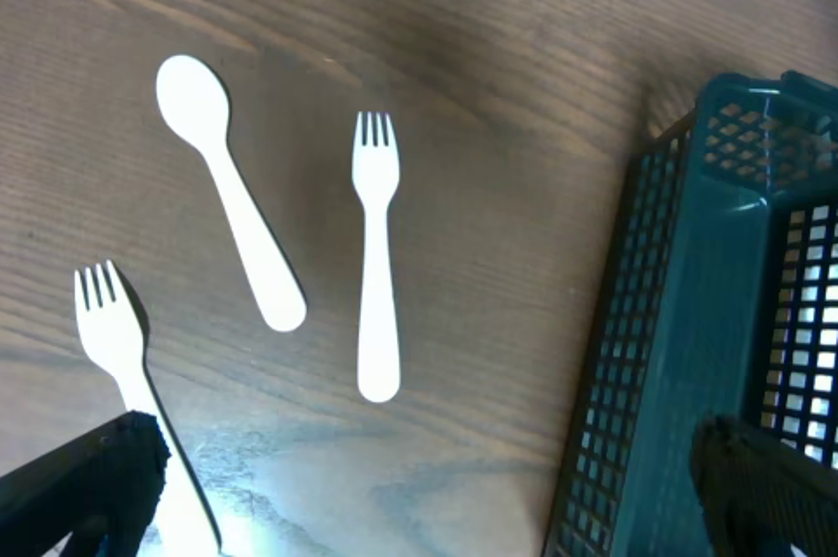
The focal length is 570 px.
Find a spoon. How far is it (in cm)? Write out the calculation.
Pixel: (192, 94)
Endpoints: (171, 57), (301, 321)
Span in the image = √((301 − 171)² + (321 − 57)²) = 294 px
Real span ≈ 16.0 cm
Distance from the camera = focal length × real span ÷ span in the image = 570 × 16.0 ÷ 294 = 31.0 cm
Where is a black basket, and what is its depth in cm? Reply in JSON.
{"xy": [750, 328], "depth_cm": 34.6}
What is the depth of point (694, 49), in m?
0.371
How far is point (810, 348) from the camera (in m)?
0.305
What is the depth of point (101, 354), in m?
0.279
